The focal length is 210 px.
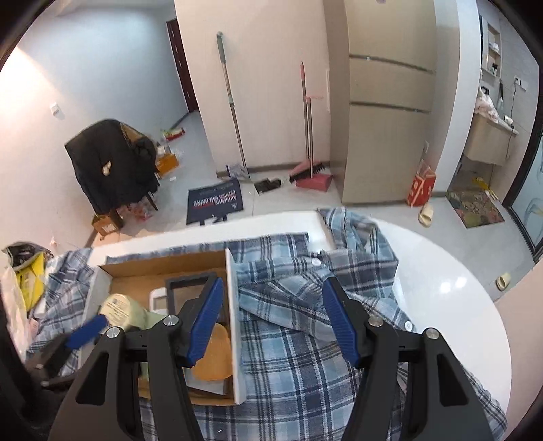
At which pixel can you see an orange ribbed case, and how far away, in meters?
(214, 360), 0.168 meters

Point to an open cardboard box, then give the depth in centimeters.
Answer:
(234, 305), 21.0 centimeters

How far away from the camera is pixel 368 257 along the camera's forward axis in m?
0.226

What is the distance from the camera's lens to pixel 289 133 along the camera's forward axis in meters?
1.417

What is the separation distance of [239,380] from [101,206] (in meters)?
1.579

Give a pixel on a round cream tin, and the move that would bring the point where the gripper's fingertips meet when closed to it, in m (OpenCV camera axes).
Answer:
(119, 310), offset (-0.189, 0.069, 0.064)

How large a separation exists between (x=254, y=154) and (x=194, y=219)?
2.207 ft

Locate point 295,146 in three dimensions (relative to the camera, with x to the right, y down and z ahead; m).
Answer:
(0.190, -0.610, 1.500)

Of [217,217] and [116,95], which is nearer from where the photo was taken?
[217,217]

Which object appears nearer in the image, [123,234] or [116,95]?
[123,234]

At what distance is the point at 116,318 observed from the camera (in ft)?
0.612

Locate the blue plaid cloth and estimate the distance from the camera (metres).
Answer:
[305, 356], 0.195 metres

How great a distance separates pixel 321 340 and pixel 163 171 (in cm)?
218.6

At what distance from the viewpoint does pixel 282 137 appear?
57.01 inches

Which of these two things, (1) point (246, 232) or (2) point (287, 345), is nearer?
(2) point (287, 345)

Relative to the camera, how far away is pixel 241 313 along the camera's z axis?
0.776ft

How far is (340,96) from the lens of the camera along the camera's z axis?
947 millimetres

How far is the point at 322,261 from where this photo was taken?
0.258 metres

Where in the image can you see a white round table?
[451, 305]

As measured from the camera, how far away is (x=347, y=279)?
23.3 cm

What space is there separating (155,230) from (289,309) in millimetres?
1469

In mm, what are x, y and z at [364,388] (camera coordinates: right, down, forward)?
(30, 52, 46)
